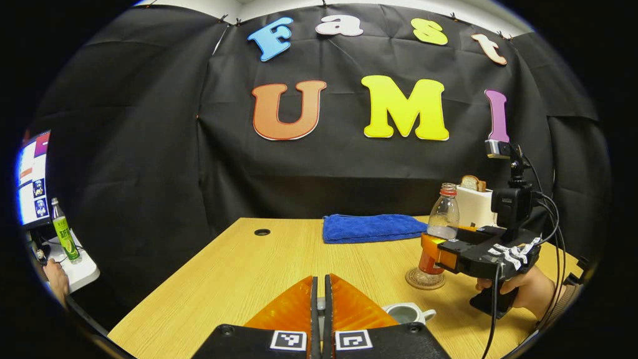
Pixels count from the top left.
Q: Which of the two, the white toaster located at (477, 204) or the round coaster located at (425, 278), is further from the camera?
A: white toaster
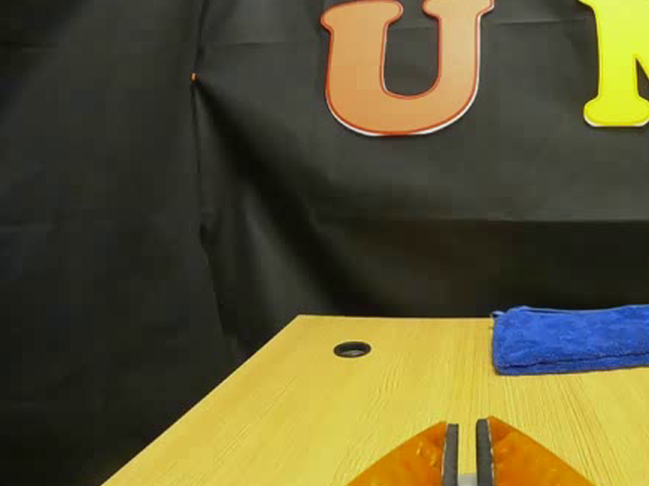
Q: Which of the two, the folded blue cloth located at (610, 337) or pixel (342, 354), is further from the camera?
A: pixel (342, 354)
